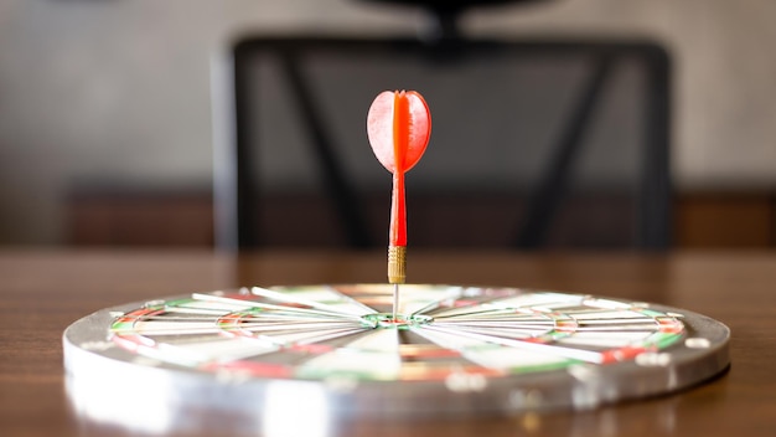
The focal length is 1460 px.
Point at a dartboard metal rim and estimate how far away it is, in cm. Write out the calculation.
Location: (386, 399)
Edge pixels: (68, 384), (728, 364)
Size in pixels = sqrt((728 - 68)**2 + (384 - 364)**2) = 660 px
Actual size ~ 28.5 cm
Depth = focal length * actual size / size in pixels = 1460 * 28.5 / 660 = 63.0 cm
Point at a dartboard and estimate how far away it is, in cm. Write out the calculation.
Location: (392, 349)
Edge pixels: (65, 349), (724, 349)
Size in pixels = 724 - 65 = 659 px
Actual size ~ 31.1 cm
Depth = focal length * actual size / size in pixels = 1460 * 31.1 / 659 = 68.9 cm
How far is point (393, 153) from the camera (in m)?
0.771
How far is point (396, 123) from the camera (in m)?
0.765
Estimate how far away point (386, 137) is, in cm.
77.3
